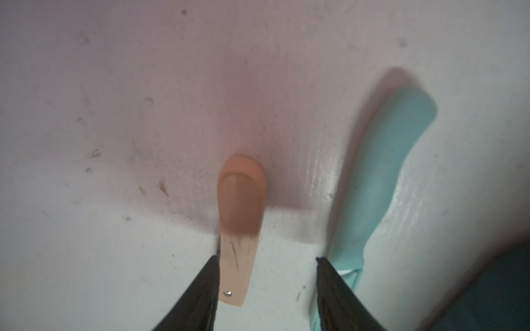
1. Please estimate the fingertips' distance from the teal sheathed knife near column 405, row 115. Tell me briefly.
I estimate 8.9 cm.
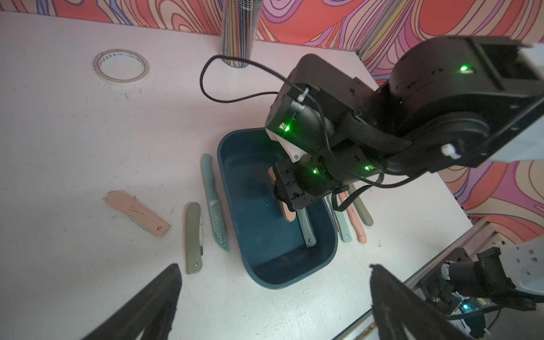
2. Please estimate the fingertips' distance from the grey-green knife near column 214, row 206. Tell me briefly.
I estimate 24.9 cm.
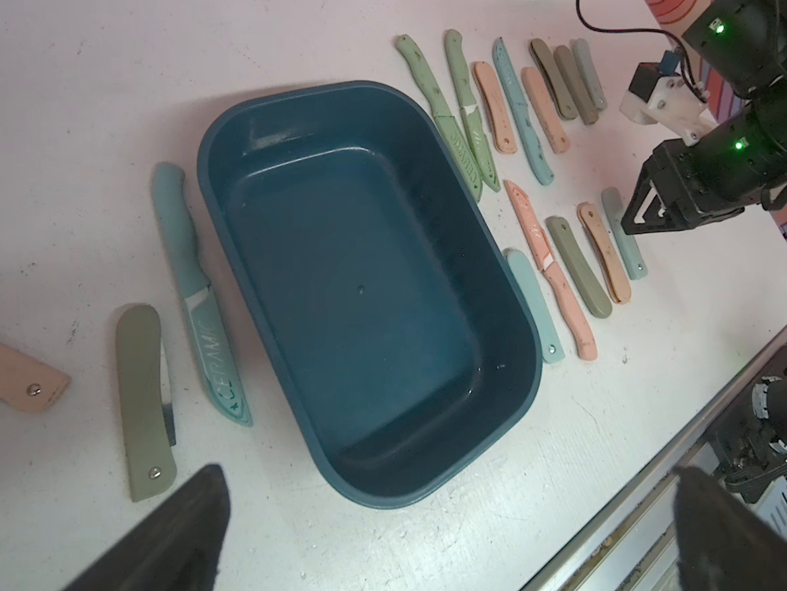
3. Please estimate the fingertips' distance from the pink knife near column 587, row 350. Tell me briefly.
I estimate 32.3 cm.
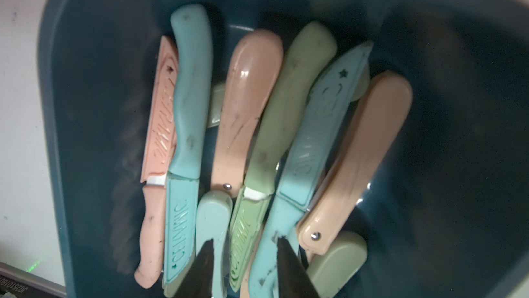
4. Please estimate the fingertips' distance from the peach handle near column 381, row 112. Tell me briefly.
I estimate 8.6 cm.
